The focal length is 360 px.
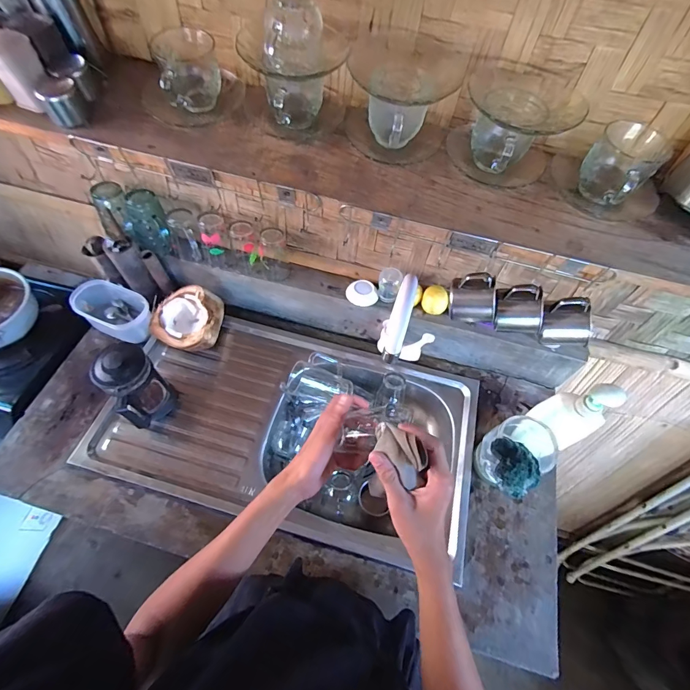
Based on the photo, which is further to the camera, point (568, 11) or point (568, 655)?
point (568, 655)

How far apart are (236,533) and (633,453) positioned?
3.529 ft

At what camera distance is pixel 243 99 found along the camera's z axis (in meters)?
0.514

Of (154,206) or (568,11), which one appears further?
(154,206)

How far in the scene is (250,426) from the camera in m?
0.753

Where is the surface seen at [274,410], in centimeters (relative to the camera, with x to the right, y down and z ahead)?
(-15.0, 14.1, 76.7)

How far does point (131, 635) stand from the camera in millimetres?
374

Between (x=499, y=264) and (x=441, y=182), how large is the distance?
0.290 m

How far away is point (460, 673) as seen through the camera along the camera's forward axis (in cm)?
35.8

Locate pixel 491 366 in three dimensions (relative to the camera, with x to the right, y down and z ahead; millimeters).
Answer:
(336, 50, 824)

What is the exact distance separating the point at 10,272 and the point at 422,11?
96.8 cm

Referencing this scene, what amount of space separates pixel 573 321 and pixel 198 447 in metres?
0.707

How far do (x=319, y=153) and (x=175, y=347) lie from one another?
20.70 inches

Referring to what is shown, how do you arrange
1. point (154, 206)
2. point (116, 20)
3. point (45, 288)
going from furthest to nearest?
point (45, 288) > point (154, 206) > point (116, 20)

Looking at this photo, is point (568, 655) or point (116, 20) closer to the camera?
point (116, 20)

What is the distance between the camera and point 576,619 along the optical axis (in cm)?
133.7

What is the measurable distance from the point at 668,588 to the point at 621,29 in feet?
5.674

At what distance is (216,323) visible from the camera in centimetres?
79.2

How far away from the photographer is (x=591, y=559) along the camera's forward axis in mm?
1242

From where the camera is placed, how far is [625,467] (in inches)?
40.49

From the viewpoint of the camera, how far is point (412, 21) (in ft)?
1.527

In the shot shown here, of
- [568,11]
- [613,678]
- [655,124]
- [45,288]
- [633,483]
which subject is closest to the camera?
[568,11]

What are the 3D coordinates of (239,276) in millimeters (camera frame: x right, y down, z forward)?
(-235, -154, 802)
